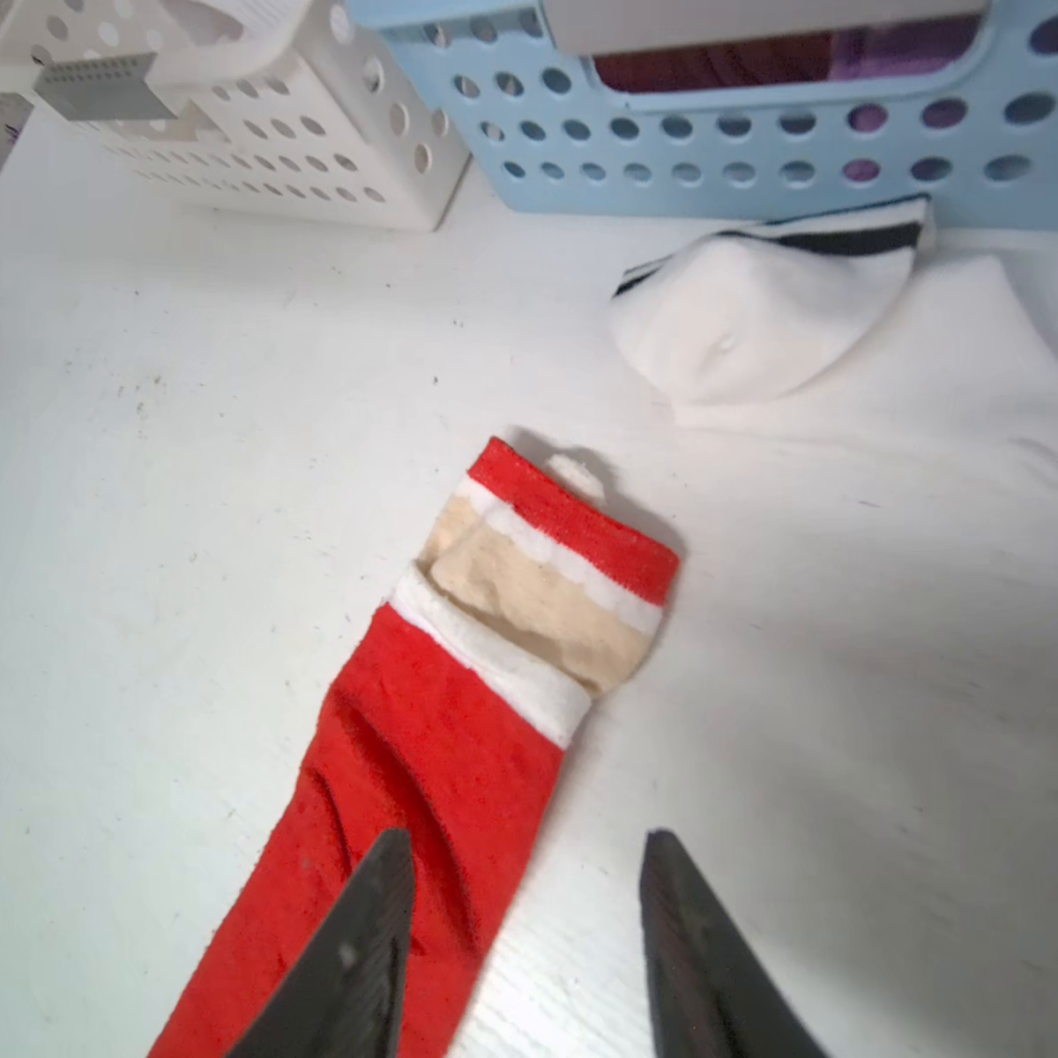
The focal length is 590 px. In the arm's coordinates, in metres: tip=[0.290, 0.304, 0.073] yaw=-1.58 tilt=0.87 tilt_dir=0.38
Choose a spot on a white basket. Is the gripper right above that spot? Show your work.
White basket: pixel (307, 134)
Where the gripper would land: (623, 817)
Error right in the picture ≈ -0.084 m
Error up in the picture ≈ 0.194 m
Picture right, in the arm's axes = (cos(yaw), sin(yaw)) = (cos(-1.58), sin(-1.58)) = (-0.009, -1.000)
Picture up, in the arm's axes = (-sin(yaw), cos(yaw)) = (1.000, -0.009)
Move = error right · picture right + error up · picture up = -0.084 · (-0.009, -1.000) + 0.194 · (1.000, -0.009) = (0.195, 0.082) m
New position = tip + move = (0.290, 0.304) + (0.195, 0.082) = (0.485, 0.386) m
Length of the move = √(0.195² + 0.082²) = 0.212 m
Lined up (within 0.02 m)? 0.212 ≥ 0.02, so no
